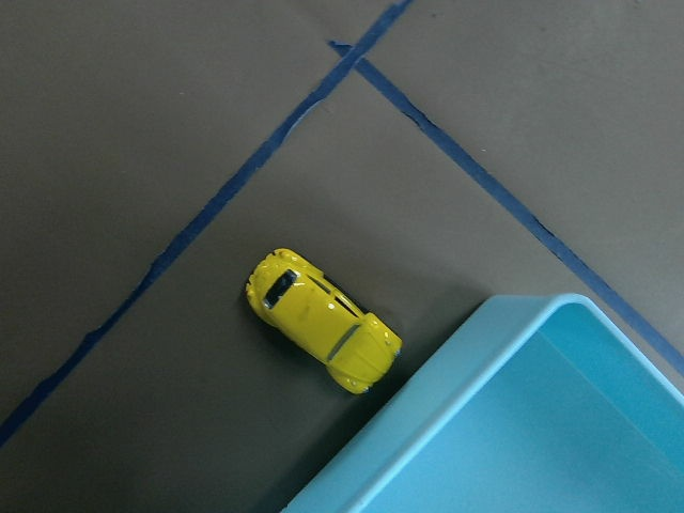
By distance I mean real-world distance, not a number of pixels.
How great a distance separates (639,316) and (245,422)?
280mm

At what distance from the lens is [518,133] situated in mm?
335

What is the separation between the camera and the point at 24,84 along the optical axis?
0.322 meters

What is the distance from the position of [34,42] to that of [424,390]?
1.089ft

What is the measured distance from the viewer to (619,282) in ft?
1.115

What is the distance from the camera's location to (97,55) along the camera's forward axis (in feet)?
1.062

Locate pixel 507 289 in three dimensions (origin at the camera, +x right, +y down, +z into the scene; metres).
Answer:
(0.111, 0.023, 0.336)

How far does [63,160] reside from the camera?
0.325 metres

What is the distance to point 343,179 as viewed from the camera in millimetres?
331

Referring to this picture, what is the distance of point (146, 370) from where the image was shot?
330 mm

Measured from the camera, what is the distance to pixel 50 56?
322 millimetres

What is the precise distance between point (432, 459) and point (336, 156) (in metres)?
0.214

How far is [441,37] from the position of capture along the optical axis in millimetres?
332

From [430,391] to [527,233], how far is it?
0.135m

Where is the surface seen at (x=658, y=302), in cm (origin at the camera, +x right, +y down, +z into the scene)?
(21.8, 3.3, 34.1)

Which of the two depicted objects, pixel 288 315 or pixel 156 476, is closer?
pixel 288 315

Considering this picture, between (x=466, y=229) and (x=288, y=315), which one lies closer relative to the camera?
(x=288, y=315)

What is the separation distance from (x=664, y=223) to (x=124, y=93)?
1.232 ft

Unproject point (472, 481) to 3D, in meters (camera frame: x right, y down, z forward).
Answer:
(0.088, 0.154, 0.336)

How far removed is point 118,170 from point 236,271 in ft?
0.337
